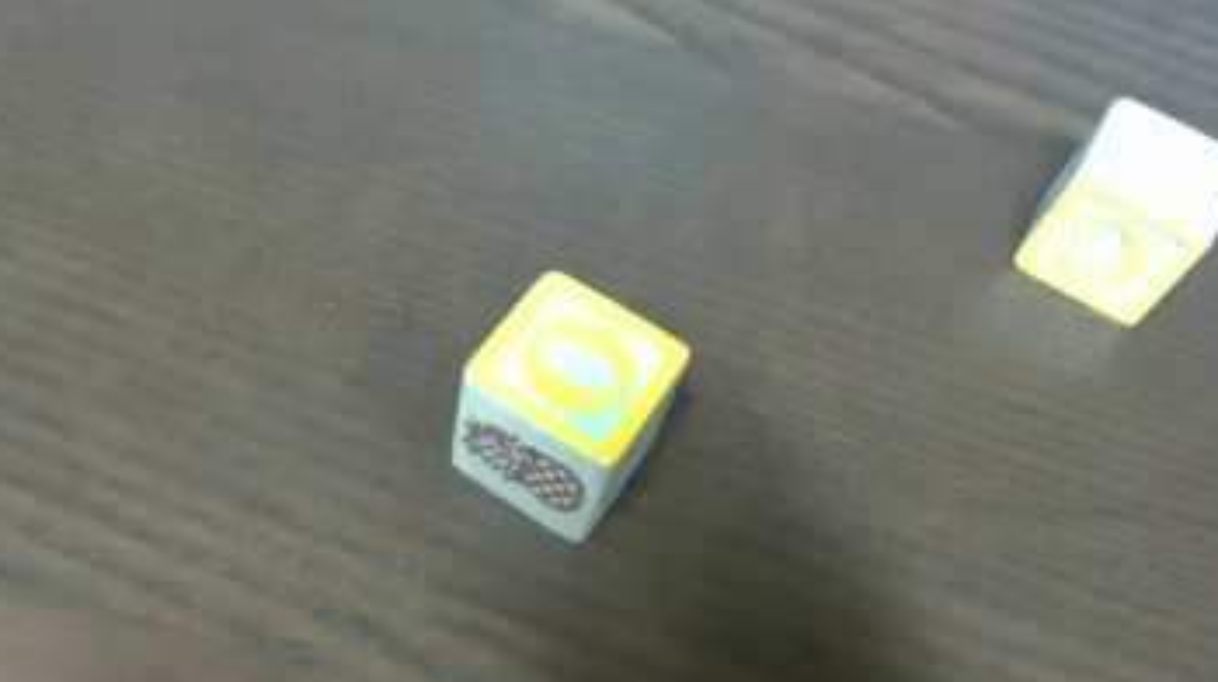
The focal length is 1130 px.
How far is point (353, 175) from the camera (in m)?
0.249
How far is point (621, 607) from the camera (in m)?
0.204
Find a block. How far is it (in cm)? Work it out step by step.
Location: (575, 367)
Opposite edges: (499, 496), (622, 307)
Size in the image = sqrt((622 - 499)^2 + (496 - 307)^2) = 225 px
Real size: about 4.0 cm
Distance from the camera = focal length * real size / size in the image = 1130 * 4.0 / 225 = 20.1 cm
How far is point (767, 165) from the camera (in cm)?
26.5
